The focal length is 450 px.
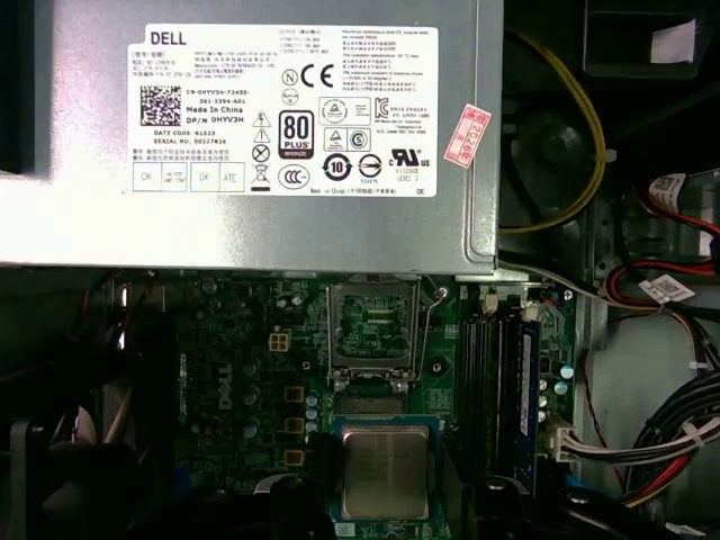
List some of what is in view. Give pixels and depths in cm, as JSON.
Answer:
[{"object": "white label", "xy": [260, 135], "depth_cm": 11.1}, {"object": "metal-framed socket", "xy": [371, 326], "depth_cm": 25.5}]

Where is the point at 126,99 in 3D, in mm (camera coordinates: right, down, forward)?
(-59, -44, 110)

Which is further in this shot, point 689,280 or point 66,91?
point 689,280

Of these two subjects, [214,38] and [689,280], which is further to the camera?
[689,280]

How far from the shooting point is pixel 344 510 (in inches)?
5.92

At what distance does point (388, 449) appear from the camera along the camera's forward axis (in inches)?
5.86

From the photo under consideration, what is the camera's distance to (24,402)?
125mm

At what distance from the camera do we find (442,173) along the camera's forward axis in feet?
0.367

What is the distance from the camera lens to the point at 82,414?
0.509 ft

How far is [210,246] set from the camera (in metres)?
0.112

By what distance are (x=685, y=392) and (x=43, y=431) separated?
25.5cm

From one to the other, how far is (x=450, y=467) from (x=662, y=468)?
14.3 cm

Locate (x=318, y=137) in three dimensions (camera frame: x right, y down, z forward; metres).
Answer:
(-0.010, -0.034, 0.111)

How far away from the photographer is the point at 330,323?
25.1 centimetres

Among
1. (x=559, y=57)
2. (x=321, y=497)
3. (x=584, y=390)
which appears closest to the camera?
(x=321, y=497)

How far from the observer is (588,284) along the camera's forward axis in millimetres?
259

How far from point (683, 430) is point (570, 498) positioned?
0.141 meters
